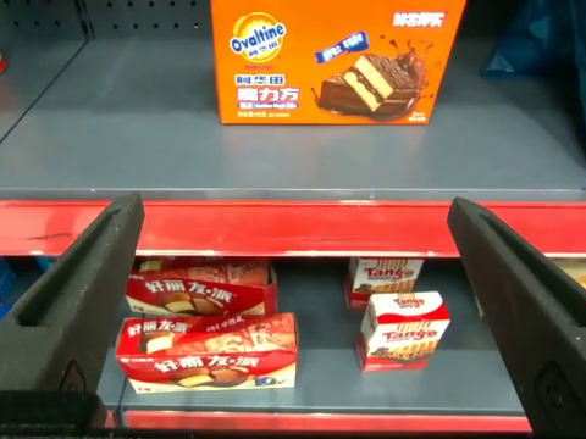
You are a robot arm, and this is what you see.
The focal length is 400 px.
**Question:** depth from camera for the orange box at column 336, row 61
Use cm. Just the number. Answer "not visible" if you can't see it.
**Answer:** 30.5

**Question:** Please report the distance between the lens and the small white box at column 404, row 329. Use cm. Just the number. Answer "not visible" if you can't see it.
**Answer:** 54.5

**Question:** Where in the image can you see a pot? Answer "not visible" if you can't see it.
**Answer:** not visible

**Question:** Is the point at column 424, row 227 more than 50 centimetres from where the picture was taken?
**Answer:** No.

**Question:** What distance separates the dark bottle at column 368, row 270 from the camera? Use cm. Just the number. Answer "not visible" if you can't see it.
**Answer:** not visible

